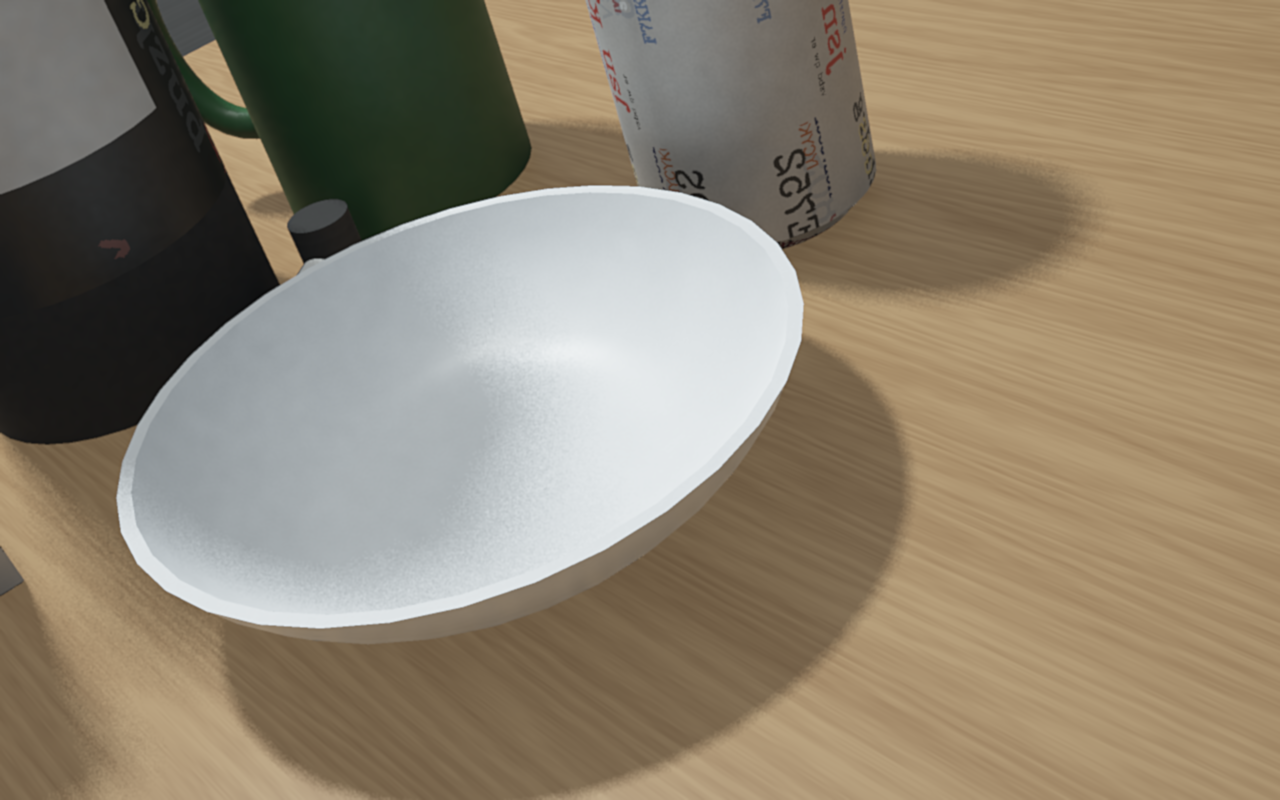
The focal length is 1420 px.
How far is it from the surface at 249,227 over to the surface at 1168,273 (centimeters)? Format: JSON -> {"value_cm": 24.1}
Please estimate how far the cap at pixel 323,230 lies from the bowl at pixel 464,415. In centimeters, please. Format: JSON -> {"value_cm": 9.7}
Find the real distance, not the image one, between the surface at 1073,139 and the surface at 749,719. In centimeters, please. Format: JSON -> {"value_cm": 20.0}
distance the surface at 380,179 and the surface at 851,767
In centimeters, please. Format: JSON -> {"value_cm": 24.3}
Which has the larger depth value, the bowl at pixel 464,415 or the surface at 749,719? Format: JSON -> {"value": "bowl at pixel 464,415"}
